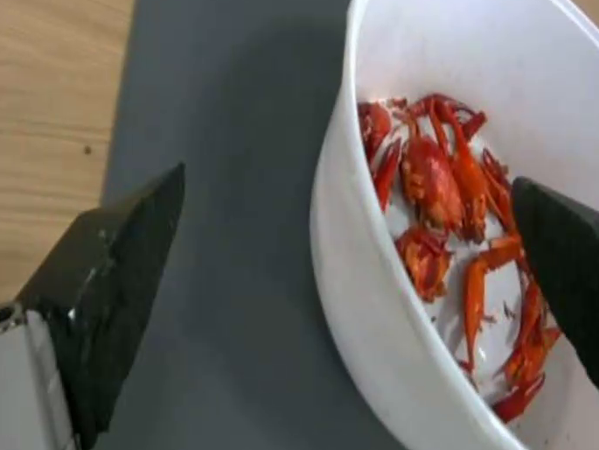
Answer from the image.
I need to know if the point at (x=28, y=430) is closer than 3 centimetres to the camera. Write 1 for yes and 0 for no.
0
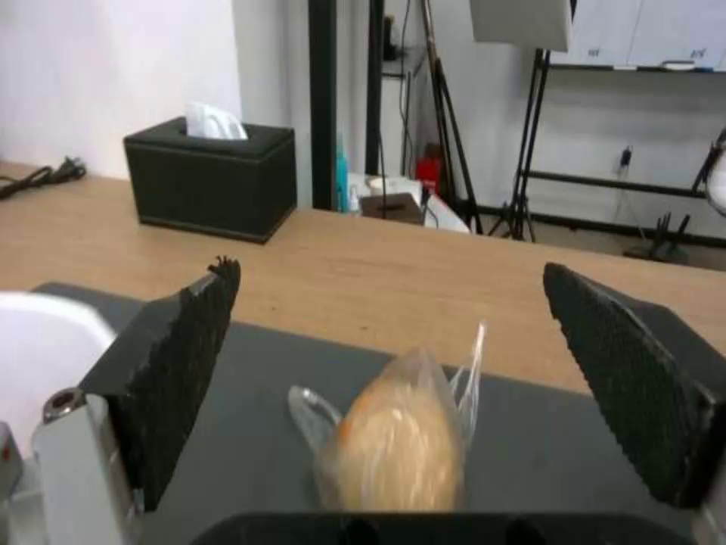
I need to know if the point at (x=549, y=431) is closer than 40 centimetres to the camera. Write 1 for yes and 0 for no.
1
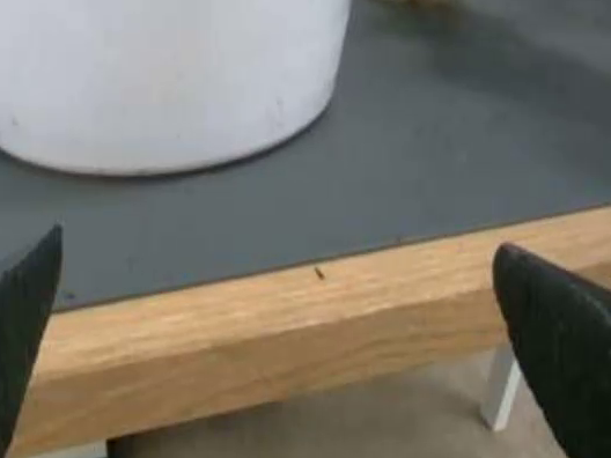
I need to know if the point at (x=232, y=192) is closer than 50 centimetres to the camera. Write 1 for yes and 0 for no.
1
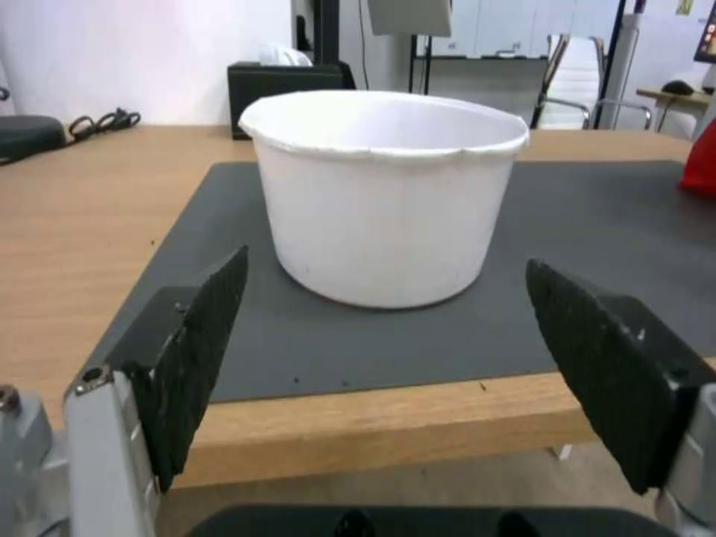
I need to know if the point at (x=152, y=445) is closer than 11 centimetres to the camera. Write 1 for yes and 0 for no.
1
